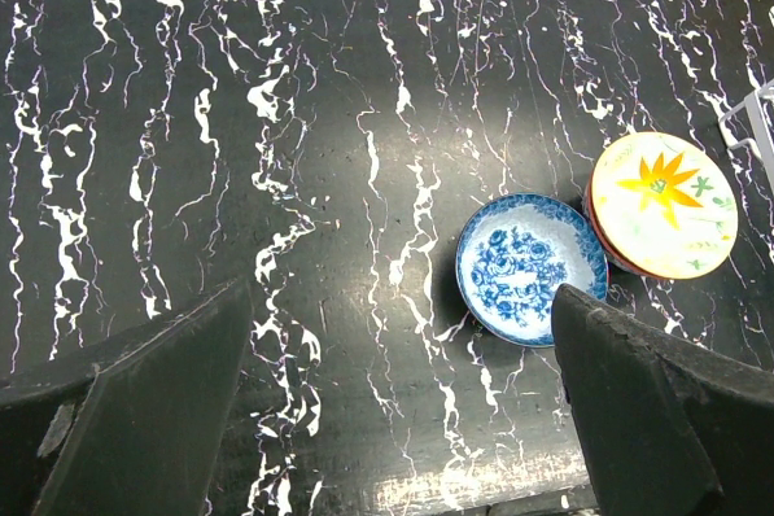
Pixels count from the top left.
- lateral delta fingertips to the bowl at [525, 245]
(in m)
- 0.10m right
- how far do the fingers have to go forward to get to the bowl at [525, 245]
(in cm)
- 18cm
